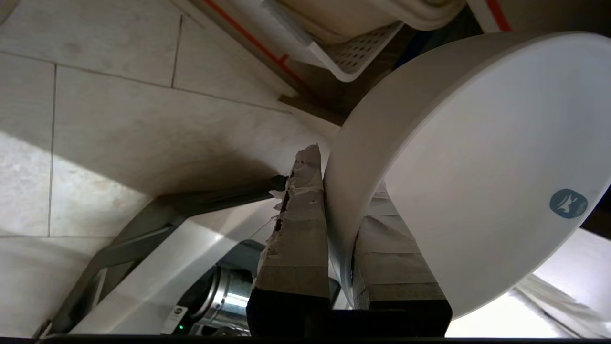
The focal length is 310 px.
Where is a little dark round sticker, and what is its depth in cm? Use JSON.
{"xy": [567, 202], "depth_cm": 12.4}
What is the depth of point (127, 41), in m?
0.55
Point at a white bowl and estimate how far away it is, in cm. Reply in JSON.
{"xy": [480, 127], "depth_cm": 12.8}
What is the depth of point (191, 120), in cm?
64.2
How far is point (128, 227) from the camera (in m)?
0.60
